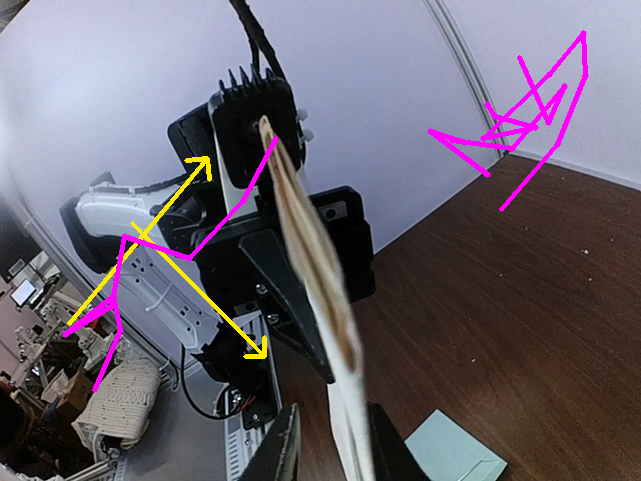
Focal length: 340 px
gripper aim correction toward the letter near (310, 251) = Left 0 in, up 1 in
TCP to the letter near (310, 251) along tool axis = 3 in
